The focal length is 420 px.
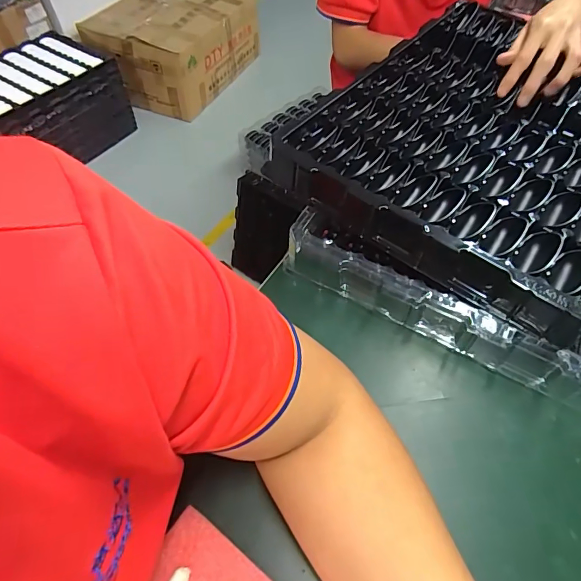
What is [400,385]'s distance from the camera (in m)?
0.386

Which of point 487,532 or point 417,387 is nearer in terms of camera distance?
point 487,532

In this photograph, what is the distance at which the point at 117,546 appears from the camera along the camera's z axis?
0.207m

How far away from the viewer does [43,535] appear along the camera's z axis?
169 mm

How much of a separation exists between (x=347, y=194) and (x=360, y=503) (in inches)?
10.08

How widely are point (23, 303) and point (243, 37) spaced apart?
2.079 meters

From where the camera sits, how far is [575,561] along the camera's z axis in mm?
310

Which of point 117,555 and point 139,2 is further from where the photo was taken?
point 139,2

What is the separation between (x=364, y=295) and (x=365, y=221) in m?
0.074

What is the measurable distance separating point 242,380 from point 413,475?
0.144 m

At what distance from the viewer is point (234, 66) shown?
189.1 cm

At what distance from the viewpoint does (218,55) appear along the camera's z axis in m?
1.738

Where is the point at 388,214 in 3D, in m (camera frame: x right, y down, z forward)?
(0.092, -0.072, 0.378)

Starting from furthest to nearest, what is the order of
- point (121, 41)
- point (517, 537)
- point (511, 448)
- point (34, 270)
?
point (121, 41), point (511, 448), point (517, 537), point (34, 270)

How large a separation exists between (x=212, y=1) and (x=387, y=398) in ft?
6.473

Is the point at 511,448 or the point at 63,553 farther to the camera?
the point at 511,448

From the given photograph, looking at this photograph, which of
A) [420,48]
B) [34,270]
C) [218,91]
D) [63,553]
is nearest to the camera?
[34,270]

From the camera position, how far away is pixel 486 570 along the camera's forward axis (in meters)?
0.311

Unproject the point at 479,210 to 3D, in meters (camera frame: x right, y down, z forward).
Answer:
(0.189, -0.081, 0.401)

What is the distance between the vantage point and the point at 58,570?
182 mm

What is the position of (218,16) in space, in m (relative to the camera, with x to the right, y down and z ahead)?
(-0.304, -1.186, 1.724)

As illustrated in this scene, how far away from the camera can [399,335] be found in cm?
41.1

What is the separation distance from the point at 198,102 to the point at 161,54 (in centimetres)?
25.9
